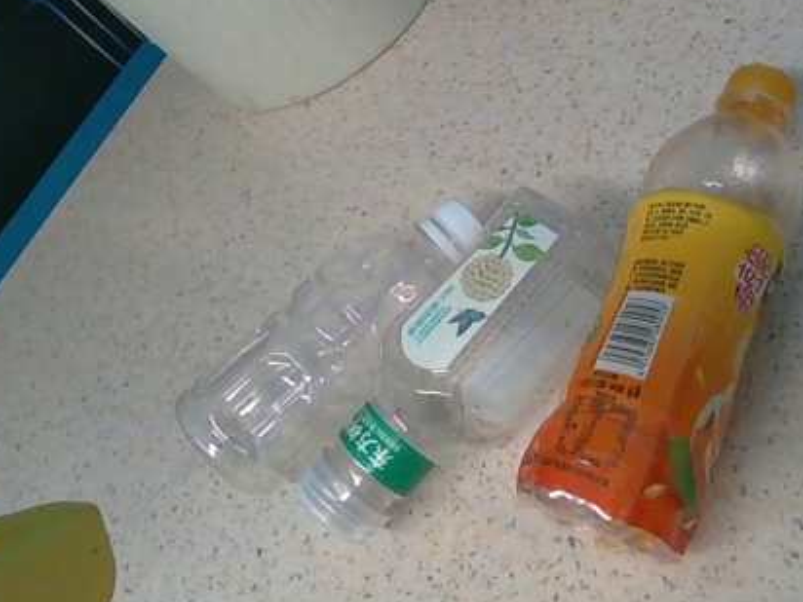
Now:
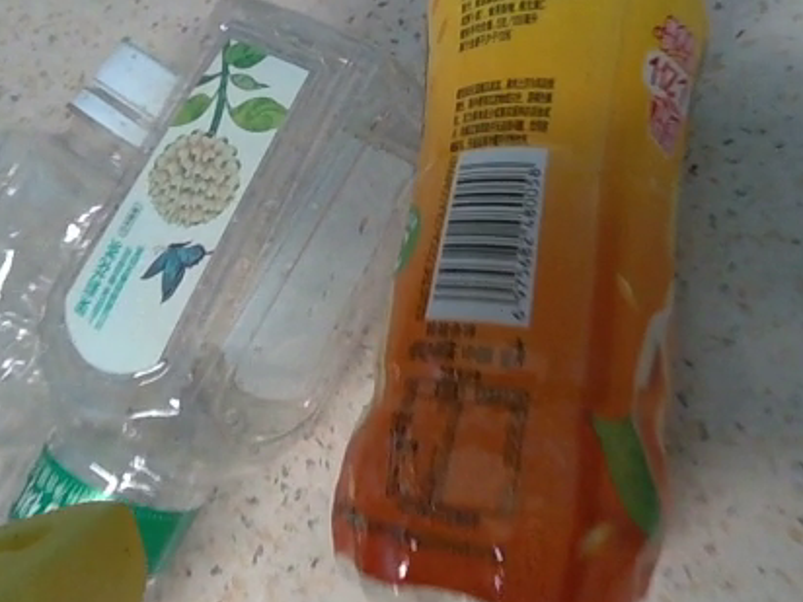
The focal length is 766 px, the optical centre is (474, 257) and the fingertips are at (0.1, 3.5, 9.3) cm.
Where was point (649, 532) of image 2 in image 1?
[687, 504]
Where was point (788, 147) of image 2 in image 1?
out of view
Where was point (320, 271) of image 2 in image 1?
[539, 343]
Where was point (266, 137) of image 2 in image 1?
[529, 264]
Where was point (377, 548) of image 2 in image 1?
[545, 471]
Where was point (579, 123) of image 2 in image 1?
[694, 288]
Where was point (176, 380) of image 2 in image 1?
[452, 379]
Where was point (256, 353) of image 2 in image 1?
[483, 392]
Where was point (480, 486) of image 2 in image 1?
[603, 450]
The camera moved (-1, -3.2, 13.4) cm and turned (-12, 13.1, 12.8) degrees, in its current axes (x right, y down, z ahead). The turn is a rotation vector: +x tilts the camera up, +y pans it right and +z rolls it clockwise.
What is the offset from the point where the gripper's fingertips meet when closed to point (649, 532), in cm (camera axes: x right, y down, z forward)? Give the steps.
Same point in image 1: (687, 504)
Lens distortion: small
Corrected for the turn = (687, 504) rotated by (12, -13.1, -12.8) degrees = (531, 300)
Disparity in y = 300 - 532 = -232 px
Pixels from centre = 300 - 257 = 43 px
Depth = (focal length * move down - pixels from centre * move ahead) / disparity = (766 * (-3.2) - 43 * 13.4) / (-232) = (-2451.2 - 576.2) / (-232) = -3027.4 / (-232) = 13.0 cm
Right of the camera = (x - centre x) * depth / focal length = (649 - 474) * 13.0 / 766 = 3.0 cm
Down from the camera = (y - centre y) * depth / focal length = (532 - 257) * 13.0 / 766 = 4.7 cm
Offset = (right, down, depth) - fingertips = (3.0, 4.7, 13.0) - (0.1, 3.5, 9.3) = (2.9, 1.2, 3.7) cm
Between the fingers? no
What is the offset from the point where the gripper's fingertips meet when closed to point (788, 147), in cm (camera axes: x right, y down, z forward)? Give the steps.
Same point in image 1: out of view, so can't triangulate
Depth by eye: about 18.3 cm
Right of the camera = (x - centre x) * depth / focal length = (788 - 474) * 18.3 / 766 = 7.5 cm
Down from the camera = (y - centre y) * depth / focal length = (147 - 257) * 18.3 / 766 = -2.6 cm
Offset = (right, down, depth) - fingertips = (7.5, -2.6, 18.3) - (0.1, 3.5, 9.3) = (7.4, -6.1, 9.0) cm
Between the fingers? no
